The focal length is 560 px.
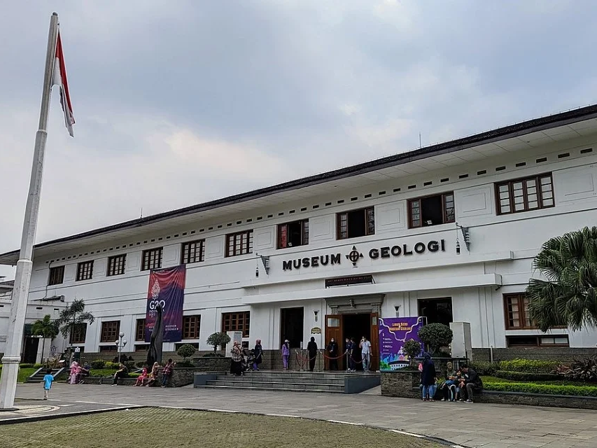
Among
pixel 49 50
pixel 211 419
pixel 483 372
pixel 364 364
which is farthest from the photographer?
pixel 364 364

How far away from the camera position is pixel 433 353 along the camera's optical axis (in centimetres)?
1645

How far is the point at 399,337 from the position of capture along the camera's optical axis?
18.2 metres

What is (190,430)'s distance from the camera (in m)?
9.38

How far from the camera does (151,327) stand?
28.1m

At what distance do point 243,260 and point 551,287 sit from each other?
14.6m

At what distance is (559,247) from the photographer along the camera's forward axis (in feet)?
46.8

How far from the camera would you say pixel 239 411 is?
12.3m

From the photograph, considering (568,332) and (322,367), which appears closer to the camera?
(568,332)

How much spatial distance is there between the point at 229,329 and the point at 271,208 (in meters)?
5.78

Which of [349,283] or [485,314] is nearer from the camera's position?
[485,314]

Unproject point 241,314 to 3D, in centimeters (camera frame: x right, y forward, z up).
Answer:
(-254, 2527, -406)

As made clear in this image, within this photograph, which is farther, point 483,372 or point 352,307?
point 352,307

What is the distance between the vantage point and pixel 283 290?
23.7 metres

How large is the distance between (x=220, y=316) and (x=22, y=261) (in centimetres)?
1456

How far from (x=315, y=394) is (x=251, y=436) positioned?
8.62m

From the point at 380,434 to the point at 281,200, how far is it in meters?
16.0

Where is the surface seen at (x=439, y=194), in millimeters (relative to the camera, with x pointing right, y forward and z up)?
(5013, 20039, 1059)

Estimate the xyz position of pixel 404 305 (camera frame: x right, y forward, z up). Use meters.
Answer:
(3.75, 19.97, -2.90)

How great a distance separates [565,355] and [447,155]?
706 centimetres

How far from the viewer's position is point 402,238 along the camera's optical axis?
67.3 ft

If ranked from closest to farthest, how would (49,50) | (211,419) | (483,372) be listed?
(211,419) → (49,50) → (483,372)

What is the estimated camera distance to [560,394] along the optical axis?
12.6 m
